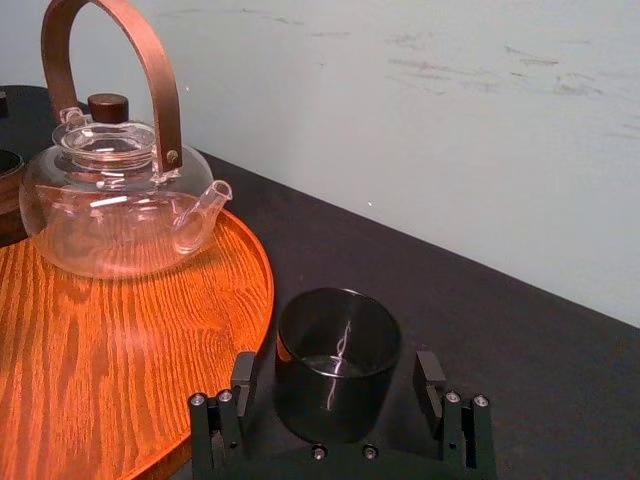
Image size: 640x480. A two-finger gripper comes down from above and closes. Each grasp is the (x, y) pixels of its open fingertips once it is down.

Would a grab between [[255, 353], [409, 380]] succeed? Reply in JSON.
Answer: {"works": true}

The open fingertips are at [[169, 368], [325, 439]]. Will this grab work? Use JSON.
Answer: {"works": false, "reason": "slips"}

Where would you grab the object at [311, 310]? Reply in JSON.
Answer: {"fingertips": [[257, 349], [409, 383]]}

